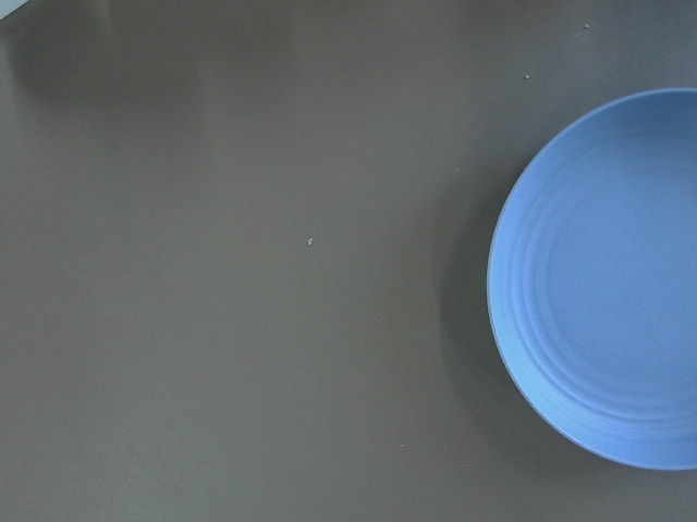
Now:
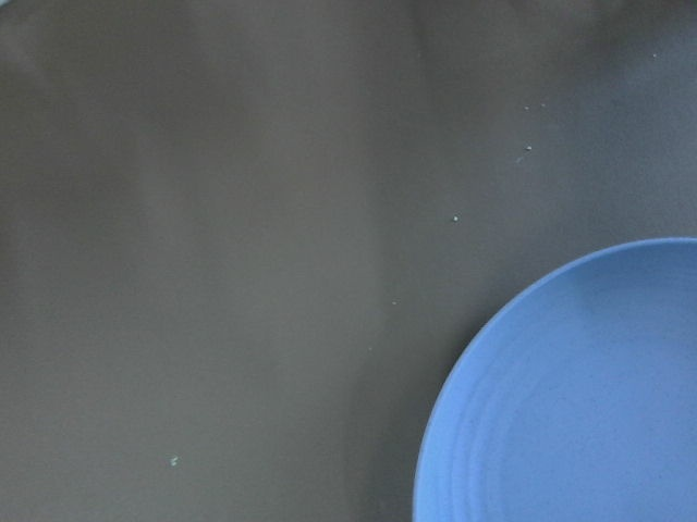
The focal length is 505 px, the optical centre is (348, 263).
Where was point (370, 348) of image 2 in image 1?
[455, 172]
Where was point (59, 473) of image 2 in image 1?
[221, 250]
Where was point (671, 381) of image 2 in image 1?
[681, 208]
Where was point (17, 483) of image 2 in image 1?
[190, 256]
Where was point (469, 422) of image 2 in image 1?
[527, 225]
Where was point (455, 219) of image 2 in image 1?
[527, 77]
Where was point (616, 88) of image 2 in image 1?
out of view
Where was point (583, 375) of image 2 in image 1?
[614, 200]
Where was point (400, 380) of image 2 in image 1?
[475, 198]
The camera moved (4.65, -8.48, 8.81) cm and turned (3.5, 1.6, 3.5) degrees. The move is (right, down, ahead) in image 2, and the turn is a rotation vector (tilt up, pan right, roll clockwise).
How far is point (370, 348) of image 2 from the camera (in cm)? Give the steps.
Same point in image 1: (455, 172)
Lens distortion: small
Without the rotation = (455, 172) rotated by (-3.5, -1.6, -3.5) degrees = (435, 198)
Parallax in y = 198 - 348 = -150 px
Pixels from centre = 198 - 263 = -65 px
Depth = (focal length * move down - pixels from centre * move ahead) / parallax = (505 * (-8.48) - (-65) * 8.81) / (-150) = (-4282.4 - (-572.65)) / (-150) = -3709.75 / (-150) = 24.7 cm
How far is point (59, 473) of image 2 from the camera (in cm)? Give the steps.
Same point in image 1: (221, 250)
Lens distortion: small
Without the rotation = (221, 250) rotated by (-3.5, -1.6, -3.5) degrees = (206, 289)
Parallax in y = 289 - 473 = -184 px
Pixels from centre = 289 - 263 = 26 px
Depth = (focal length * move down - pixels from centre * move ahead) / parallax = (505 * (-8.48) - 26 * 8.81) / (-184) = (-4282.4 - 229.06) / (-184) = -4511.46 / (-184) = 24.5 cm
